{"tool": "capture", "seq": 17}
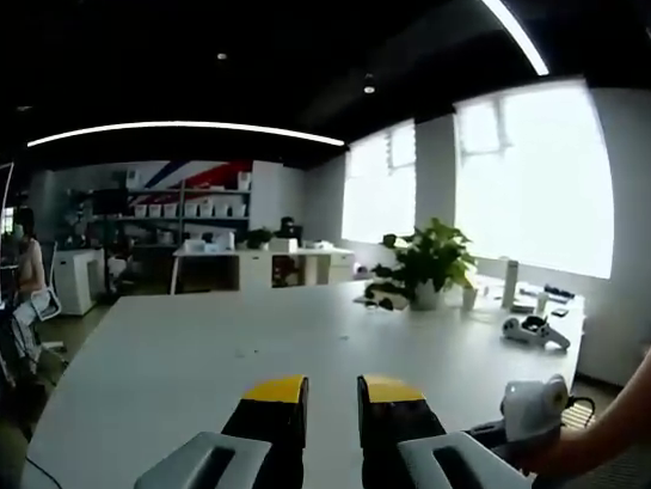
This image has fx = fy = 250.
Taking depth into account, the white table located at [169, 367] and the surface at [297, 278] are 10 ft apart.
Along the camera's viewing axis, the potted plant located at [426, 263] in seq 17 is 3 ft out.
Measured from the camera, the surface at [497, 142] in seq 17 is 7 ft away.
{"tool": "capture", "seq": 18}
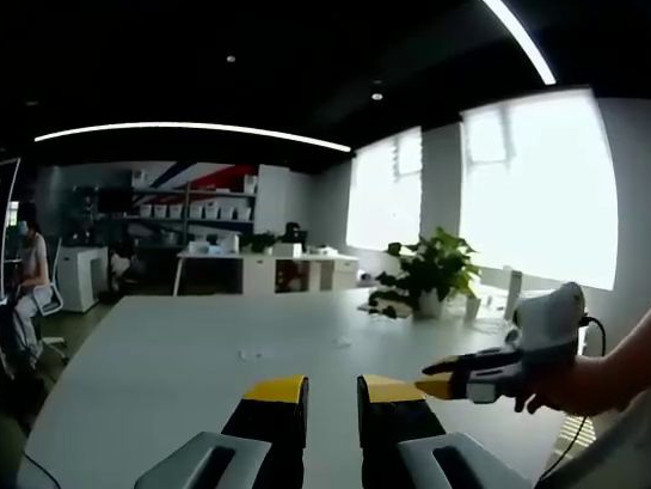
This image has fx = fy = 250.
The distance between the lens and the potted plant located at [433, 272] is 3 ft.
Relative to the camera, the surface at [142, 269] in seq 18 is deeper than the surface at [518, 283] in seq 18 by 9 ft.
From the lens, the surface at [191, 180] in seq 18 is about 14 ft away.
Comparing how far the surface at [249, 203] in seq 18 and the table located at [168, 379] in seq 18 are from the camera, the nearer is the table located at [168, 379] in seq 18.
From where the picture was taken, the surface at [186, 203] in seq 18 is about 13 ft away.
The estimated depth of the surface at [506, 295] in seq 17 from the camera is 3 ft.
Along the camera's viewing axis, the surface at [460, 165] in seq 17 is 9 ft out.
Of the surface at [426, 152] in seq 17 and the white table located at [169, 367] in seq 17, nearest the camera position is the white table located at [169, 367] in seq 17.
